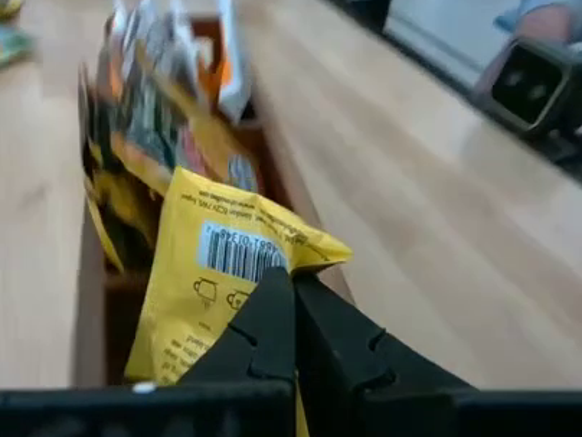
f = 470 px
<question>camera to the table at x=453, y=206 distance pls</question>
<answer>~10.1 inches</answer>
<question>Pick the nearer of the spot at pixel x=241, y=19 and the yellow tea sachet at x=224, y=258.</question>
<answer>the yellow tea sachet at x=224, y=258</answer>
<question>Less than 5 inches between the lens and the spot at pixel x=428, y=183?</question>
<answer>no</answer>
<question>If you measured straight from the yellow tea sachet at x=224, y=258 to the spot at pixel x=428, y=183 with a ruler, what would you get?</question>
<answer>~7.2 inches</answer>
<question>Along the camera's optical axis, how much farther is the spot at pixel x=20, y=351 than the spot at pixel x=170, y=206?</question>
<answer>~1.7 inches</answer>
